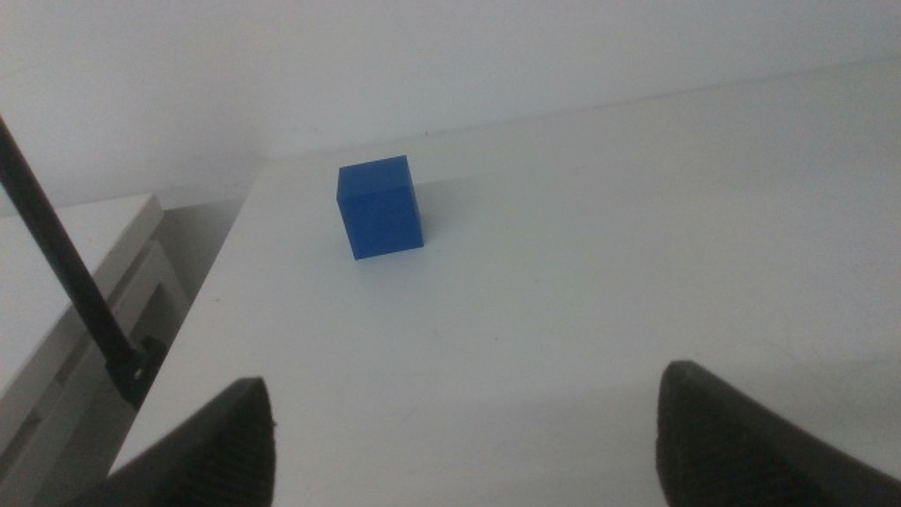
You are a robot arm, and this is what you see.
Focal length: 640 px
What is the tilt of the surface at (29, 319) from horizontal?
0 deg
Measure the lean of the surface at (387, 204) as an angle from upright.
6 deg
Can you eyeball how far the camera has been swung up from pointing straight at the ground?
58 deg
